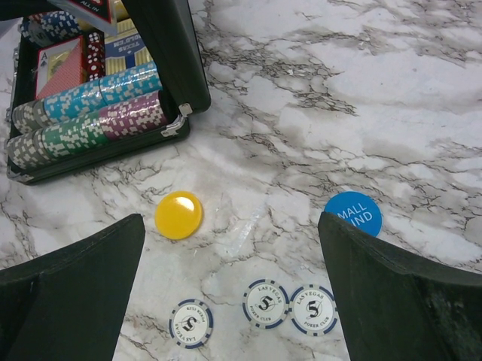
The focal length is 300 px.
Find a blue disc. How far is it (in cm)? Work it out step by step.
Position in the image: (355, 207)
Opposite edges: (333, 197), (381, 222)
Size in the image = √((381 - 333)² + (222 - 197)²) = 54 px
Real size ≈ 4.6 cm
Distance from the camera = focal length × real size / size in the image = 300 × 4.6 / 54 = 25.6 cm
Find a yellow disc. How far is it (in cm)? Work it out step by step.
Position in the image: (178, 217)
Opposite edges: (160, 232), (196, 197)
Size in the image = √((196 - 160)² + (232 - 197)²) = 50 px
Real size ≈ 4.9 cm
Distance from the camera = focal length × real size / size in the image = 300 × 4.9 / 50 = 29.4 cm
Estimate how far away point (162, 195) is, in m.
0.313
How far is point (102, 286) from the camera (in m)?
0.105
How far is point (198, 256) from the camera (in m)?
0.282
